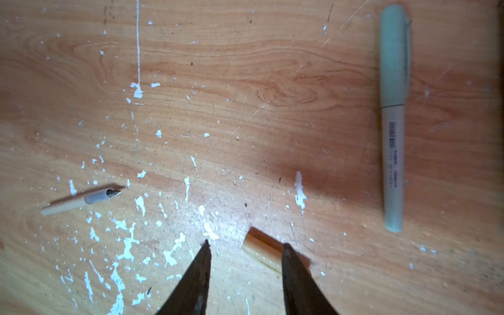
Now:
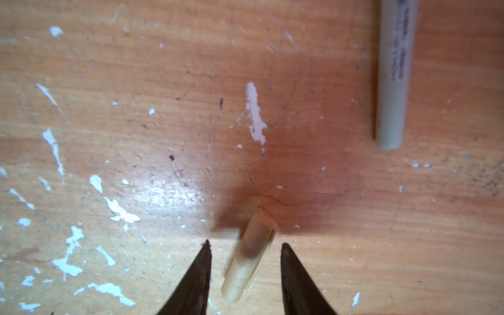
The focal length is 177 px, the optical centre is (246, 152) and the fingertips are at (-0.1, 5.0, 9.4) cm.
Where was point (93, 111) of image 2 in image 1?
[211, 172]
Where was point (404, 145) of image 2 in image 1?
[408, 231]
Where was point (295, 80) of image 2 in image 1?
[327, 174]
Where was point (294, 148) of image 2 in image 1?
[323, 215]
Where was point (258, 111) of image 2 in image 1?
[301, 188]
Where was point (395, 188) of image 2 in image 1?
[405, 263]
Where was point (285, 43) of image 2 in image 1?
[322, 153]
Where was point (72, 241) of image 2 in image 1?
[178, 242]
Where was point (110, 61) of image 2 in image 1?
[226, 150]
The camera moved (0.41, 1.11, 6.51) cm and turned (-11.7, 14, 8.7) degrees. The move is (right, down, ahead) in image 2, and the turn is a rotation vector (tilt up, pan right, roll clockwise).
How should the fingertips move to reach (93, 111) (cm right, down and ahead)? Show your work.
Same point in image 1: (211, 172)
Lens distortion: small
Without the rotation = (211, 172) rotated by (11.7, -14, -8.7) degrees = (164, 145)
Parallax in x = 164 − 93 = 71 px
Pixels from centre = 164 − 246 = -82 px
Depth = (focal length × move right − pixels from centre × move ahead) ÷ parallax = (177 × 0.41 − (-82) × 6.51) ÷ 71 = (72.57 − (-533.82)) ÷ 71 = 606.39 ÷ 71 = 8.5 cm
Right of the camera ≈ -7.4 cm
Down from the camera ≈ -1.8 cm
Offset = (right, down, depth) − fingertips = (-7.4, -1.8, 8.5) − (-0.1, 5.0, 9.4) = (-7.3, -6.8, -0.9) cm
Between the fingers? no
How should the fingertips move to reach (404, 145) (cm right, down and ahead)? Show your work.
Same point in image 1: (408, 231)
Lens distortion: small
Without the rotation = (408, 231) rotated by (11.7, -14, -8.7) degrees = (342, 165)
Parallax in x = 342 − 404 = -62 px
Pixels from centre = 342 − 246 = 96 px
Depth = (focal length × move right − pixels from centre × move ahead) ÷ parallax = (177 × 0.41 − 96 × 6.51) ÷ (-62) = (72.57 − 624.96) ÷ (-62) = -552.39 ÷ (-62) = 8.9 cm
Right of the camera = (x − centre x) × depth ÷ focal length = (404 − 246) × 8.9 ÷ 177 = 7.9 cm
Down from the camera = (y − centre y) × depth ÷ focal length = (145 − 152) × 8.9 ÷ 177 = -0.4 cm
Offset = (right, down, depth) − fingertips = (7.9, -0.4, 8.9) − (-0.1, 5.0, 9.4) = (8.0, -5.4, -0.5) cm
Between the fingers? no
